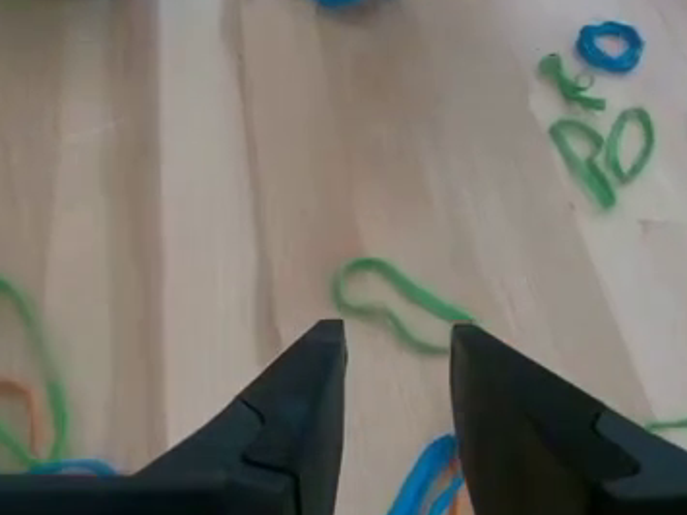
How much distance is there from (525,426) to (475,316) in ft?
0.773

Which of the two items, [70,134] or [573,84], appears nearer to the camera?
[70,134]

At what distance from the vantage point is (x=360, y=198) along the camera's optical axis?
321mm

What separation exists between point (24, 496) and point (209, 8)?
1.189ft

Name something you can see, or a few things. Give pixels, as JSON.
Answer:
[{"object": "green band", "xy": [388, 304]}]

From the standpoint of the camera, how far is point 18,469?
0.699 ft

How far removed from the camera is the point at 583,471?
62 mm

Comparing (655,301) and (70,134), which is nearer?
(70,134)

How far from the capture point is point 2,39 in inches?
11.77

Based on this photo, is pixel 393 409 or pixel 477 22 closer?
pixel 393 409

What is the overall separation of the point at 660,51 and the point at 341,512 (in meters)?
0.450

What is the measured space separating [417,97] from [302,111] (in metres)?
0.077

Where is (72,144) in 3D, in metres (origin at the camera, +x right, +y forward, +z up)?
(-0.124, 0.283, 0.052)

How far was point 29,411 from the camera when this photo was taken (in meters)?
0.223

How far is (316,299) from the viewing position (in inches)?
11.14

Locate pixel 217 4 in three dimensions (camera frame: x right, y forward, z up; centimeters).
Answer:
(-7.3, 35.9, 14.7)

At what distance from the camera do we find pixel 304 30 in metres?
0.372

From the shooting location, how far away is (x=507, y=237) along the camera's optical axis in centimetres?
34.0
